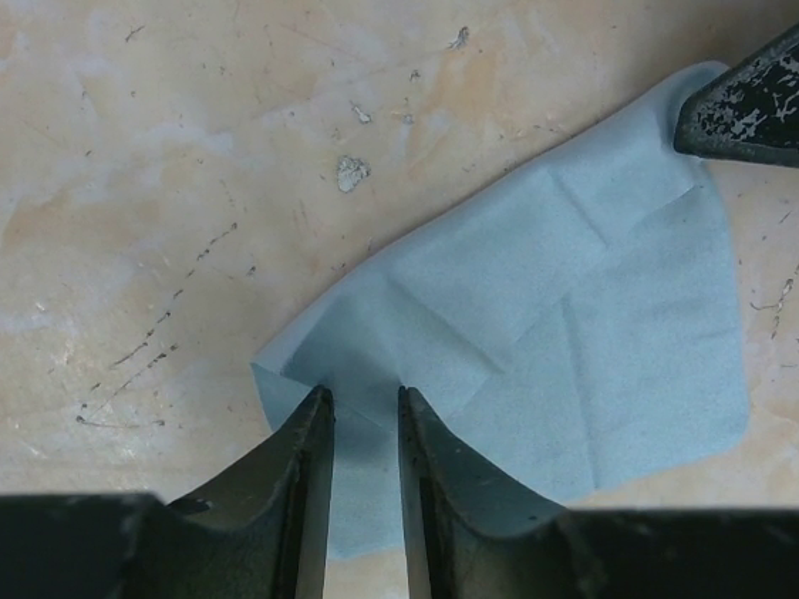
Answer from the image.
The approach-axis offset between the TCP and the light blue cloth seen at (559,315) is 2.1 cm.
Aligning the TCP with the light blue cloth requires a shift to the right.
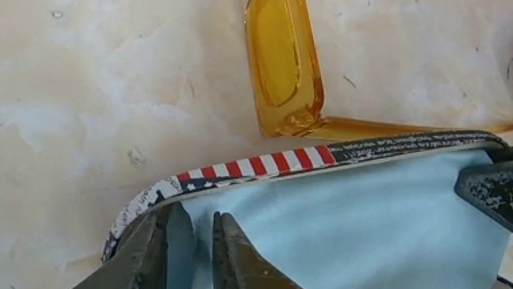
The approach-axis offset between the TCP and the light blue cloth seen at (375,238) is 1.6 cm.
Aligning the TCP with the light blue cloth requires a shift to the right.
